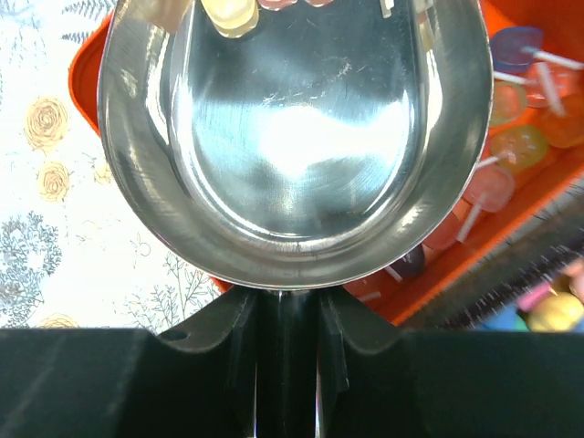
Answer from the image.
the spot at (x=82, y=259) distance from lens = 22.9 cm
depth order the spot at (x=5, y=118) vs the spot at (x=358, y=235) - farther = the spot at (x=5, y=118)
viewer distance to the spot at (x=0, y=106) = 24.5 cm
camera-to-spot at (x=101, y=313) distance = 22.6 cm
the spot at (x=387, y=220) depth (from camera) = 12.0 cm
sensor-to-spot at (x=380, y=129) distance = 12.9 cm
